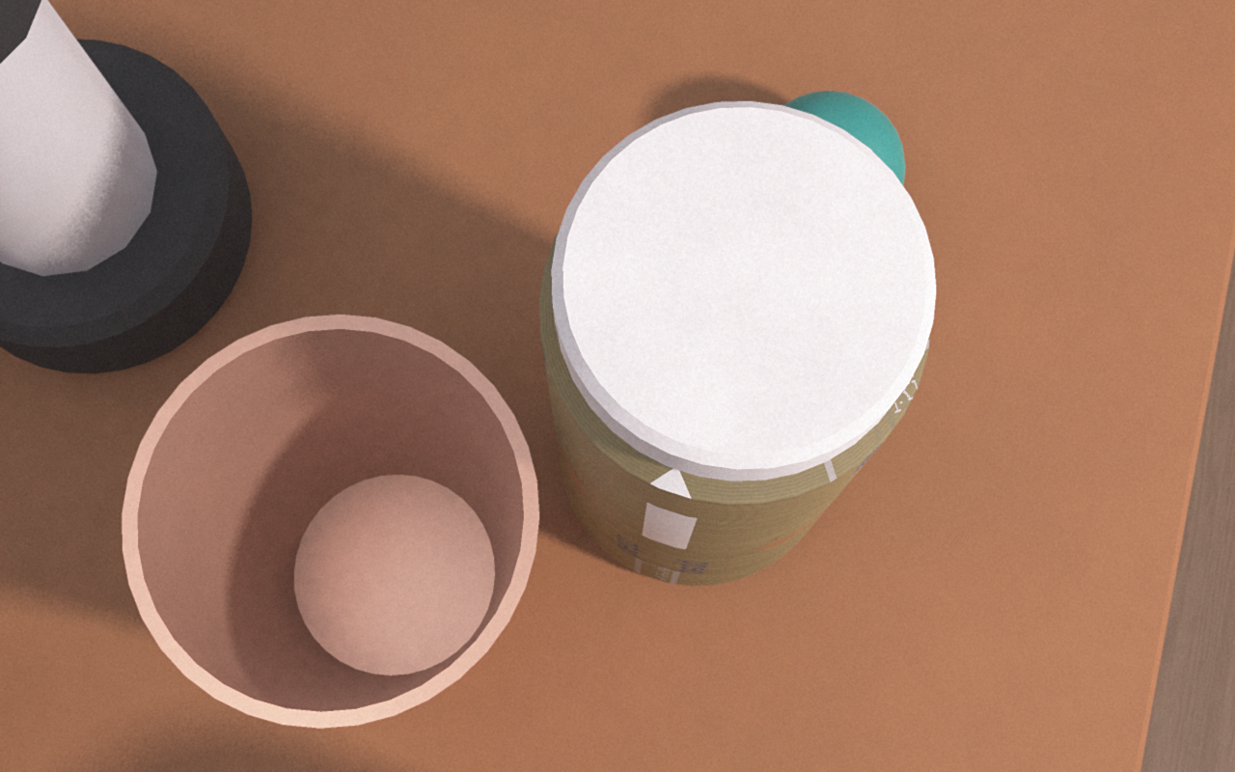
| d(the cup at (330, 521), the jar at (729, 334)) | 17.5 centimetres |
| pixel (98, 206) depth estimate | 36.6 centimetres |
| direct distance pixel (598, 541)–pixel (387, 333) | 10.2 centimetres |
| nearer item, the cup at (330, 521) vs the jar at (729, 334) | The jar |
| nearer to lens (pixel (387, 333) / pixel (598, 541)) | Pixel (387, 333) |
| distance between pixel (98, 206) and pixel (244, 156) | 7.2 centimetres |
| pixel (244, 156) depth | 43.2 centimetres |
